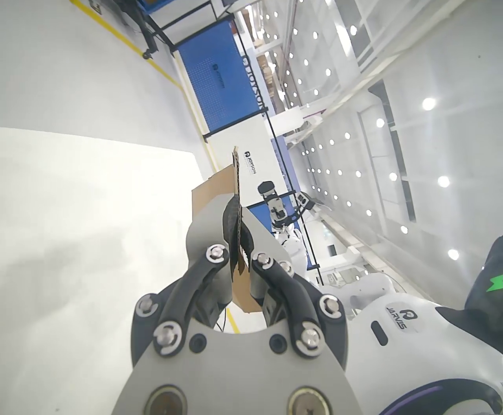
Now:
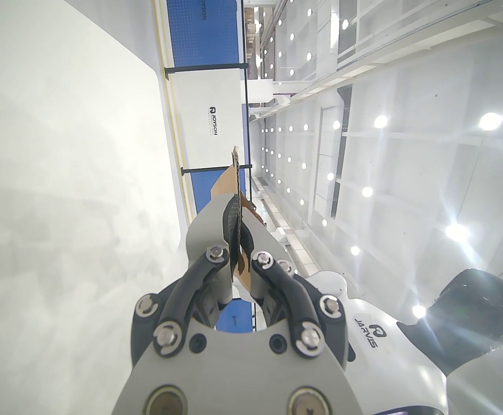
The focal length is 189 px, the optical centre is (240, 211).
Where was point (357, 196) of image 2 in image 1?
[434, 189]
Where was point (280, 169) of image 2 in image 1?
[333, 185]
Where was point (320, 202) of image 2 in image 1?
[391, 208]
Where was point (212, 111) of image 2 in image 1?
[247, 154]
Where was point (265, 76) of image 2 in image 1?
[291, 105]
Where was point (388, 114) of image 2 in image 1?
[434, 93]
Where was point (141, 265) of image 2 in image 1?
hidden
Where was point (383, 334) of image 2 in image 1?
[414, 316]
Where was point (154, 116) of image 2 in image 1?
[196, 180]
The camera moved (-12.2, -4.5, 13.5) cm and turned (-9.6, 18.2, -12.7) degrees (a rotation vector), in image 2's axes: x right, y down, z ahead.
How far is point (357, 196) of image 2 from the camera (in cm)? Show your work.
Same point in image 1: (434, 189)
Lens distortion: too large to triangulate
Depth by eye ≈ 483.3 cm
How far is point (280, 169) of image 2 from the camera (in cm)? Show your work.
Same point in image 1: (333, 185)
Lens distortion: small
Corrected for the turn = (333, 185) rotated by (9.6, -18.2, 12.7) degrees = (275, 170)
Shift in x = 275 − 280 = -5 px, too small to triangulate
Depth by eye ≈ 826.5 cm
